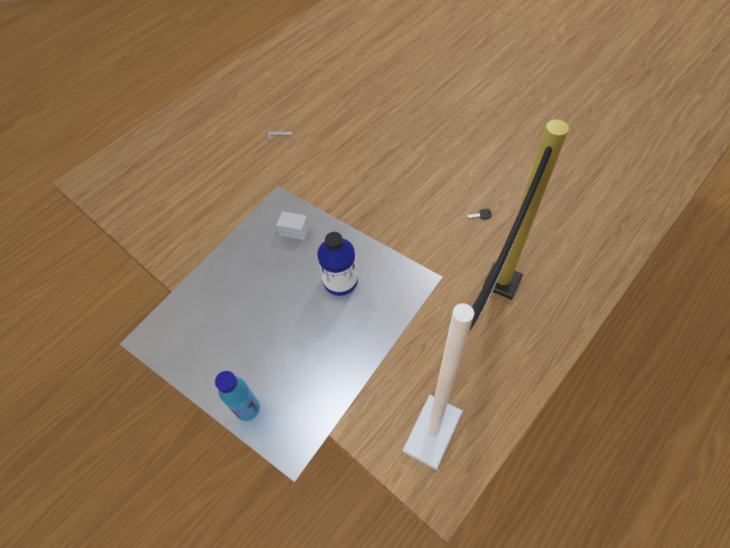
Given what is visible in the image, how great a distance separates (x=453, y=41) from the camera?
135.6 cm

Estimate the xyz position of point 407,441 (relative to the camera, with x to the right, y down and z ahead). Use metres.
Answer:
(0.067, 0.264, 0.818)

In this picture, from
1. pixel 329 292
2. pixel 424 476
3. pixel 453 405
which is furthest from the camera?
pixel 329 292

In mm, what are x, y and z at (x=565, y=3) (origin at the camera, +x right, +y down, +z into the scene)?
(549, -741, 1420)

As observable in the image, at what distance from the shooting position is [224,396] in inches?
30.32

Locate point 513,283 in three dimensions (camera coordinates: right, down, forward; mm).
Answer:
(273, 18, 956)

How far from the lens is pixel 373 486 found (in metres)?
1.491

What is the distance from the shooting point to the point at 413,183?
3.648 ft

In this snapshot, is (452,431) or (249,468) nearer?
(452,431)

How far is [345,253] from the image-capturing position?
35.02 inches

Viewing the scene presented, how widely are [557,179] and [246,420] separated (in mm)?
786

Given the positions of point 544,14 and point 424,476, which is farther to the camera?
point 544,14

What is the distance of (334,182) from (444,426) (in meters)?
0.565

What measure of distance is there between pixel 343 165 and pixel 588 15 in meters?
0.821

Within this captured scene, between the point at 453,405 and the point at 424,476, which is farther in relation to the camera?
the point at 453,405

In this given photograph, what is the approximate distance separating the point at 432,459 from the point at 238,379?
1.054 ft

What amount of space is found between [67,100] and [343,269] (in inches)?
86.58

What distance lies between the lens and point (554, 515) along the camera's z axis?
1431 millimetres

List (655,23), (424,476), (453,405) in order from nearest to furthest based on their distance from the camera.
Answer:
1. (424,476)
2. (453,405)
3. (655,23)

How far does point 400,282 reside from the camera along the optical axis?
3.227 feet

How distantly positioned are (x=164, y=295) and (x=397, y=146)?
1107mm

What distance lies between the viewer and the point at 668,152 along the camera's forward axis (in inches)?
44.23

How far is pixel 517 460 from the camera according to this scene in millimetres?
1510
